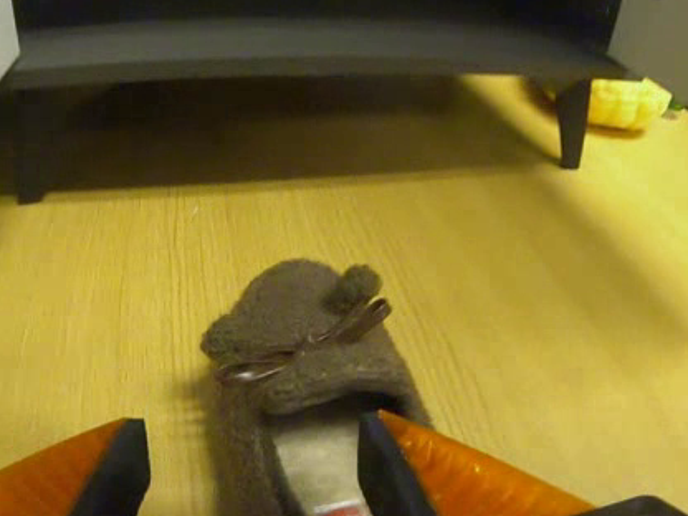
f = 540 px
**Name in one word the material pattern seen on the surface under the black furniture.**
Woodgrain

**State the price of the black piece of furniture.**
Can't tell from the photo.

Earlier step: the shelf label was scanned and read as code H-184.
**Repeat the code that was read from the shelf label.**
H-184

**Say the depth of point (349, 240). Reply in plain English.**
Estimated at 369 mm.

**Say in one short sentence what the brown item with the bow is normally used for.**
It is worn on the foot as a shoe or slipper.

